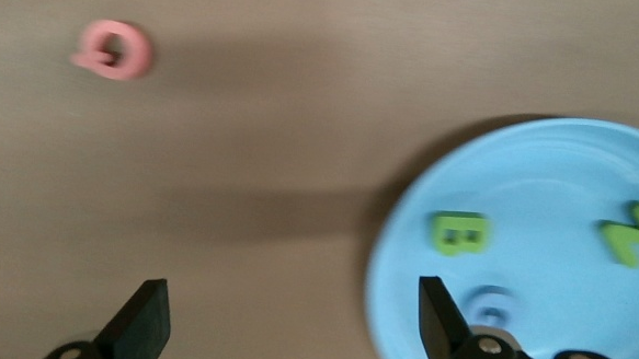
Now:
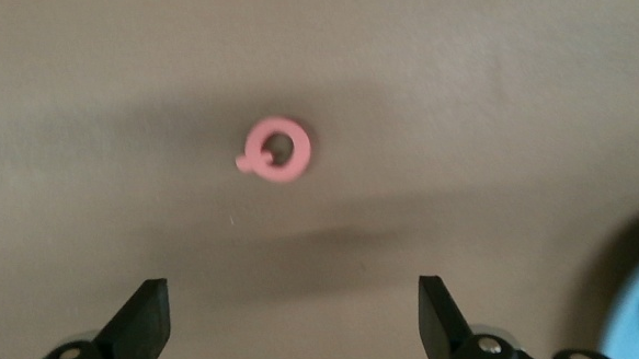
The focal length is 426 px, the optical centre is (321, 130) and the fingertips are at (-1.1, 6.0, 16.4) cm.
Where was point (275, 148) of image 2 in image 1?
[112, 49]
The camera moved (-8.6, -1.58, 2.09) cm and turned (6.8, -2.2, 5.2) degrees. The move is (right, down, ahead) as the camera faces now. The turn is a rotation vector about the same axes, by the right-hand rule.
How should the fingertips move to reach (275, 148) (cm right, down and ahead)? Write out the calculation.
In image 1: (112, 49)
Lens distortion: small
Corrected for the turn = (112, 49) rotated by (-6.8, 2.2, -5.2) degrees = (130, 119)
Parallax in x = 130 - 275 = -145 px
Pixels from centre = 130 - 321 = -191 px
Depth = (focal length * move right - pixels from centre * move ahead) / parallax = (426 * (-8.6) - (-191) * 2.09) / (-145) = (-3663.6 - (-399.19)) / (-145) = -3264.41 / (-145) = 22.5 cm
Right of the camera = (x - centre x) * depth / focal length = (275 - 321) * 22.5 / 426 = -2.4 cm
Down from the camera = (y - centre y) * depth / focal length = (148 - 130) * 22.5 / 426 = 1.0 cm
Offset = (right, down, depth) - fingertips = (-2.4, 1.0, 22.5) - (-1.1, 6.0, 16.4) = (-1.3, -5.0, 6.1) cm
Between the fingers? no
